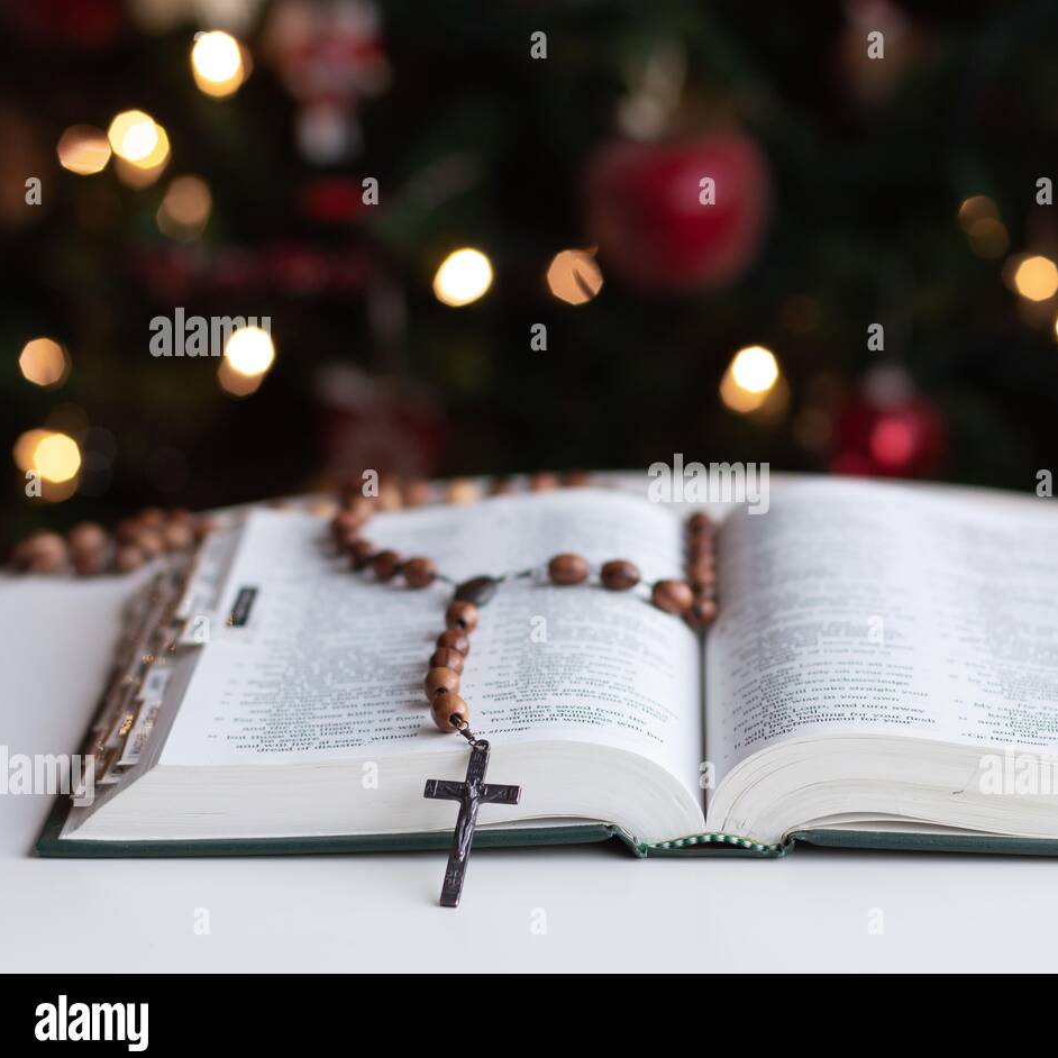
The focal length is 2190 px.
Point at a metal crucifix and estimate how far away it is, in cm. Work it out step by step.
Position in the image: (468, 811)
Edge pixels: (446, 904), (484, 739)
Apparent size = √((484 - 446)² + (904 - 739)²) = 169 px
Physical size ≈ 4.0 cm
Depth = focal length · physical size / apparent size = 2190 · 4.0 / 169 = 51.8 cm
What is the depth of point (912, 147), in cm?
94.1
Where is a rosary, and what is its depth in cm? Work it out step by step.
Position in the image: (411, 573)
Edge pixels: (20, 544), (703, 626)
Apparent size = √((703 - 20)² + (626 - 544)²) = 688 px
Physical size ≈ 18.9 cm
Depth = focal length · physical size / apparent size = 2190 · 18.9 / 688 = 60.2 cm
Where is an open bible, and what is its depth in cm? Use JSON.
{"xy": [732, 714], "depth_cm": 54.3}
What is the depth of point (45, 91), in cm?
97.0
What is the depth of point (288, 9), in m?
0.886
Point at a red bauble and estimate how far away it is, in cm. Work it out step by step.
Position in the image: (675, 210)
Edge pixels: (587, 222), (767, 195)
Apparent size = √((767 - 587)² + (222 - 195)²) = 182 px
Physical size ≈ 7.1 cm
Depth = focal length · physical size / apparent size = 2190 · 7.1 / 182 = 85.4 cm
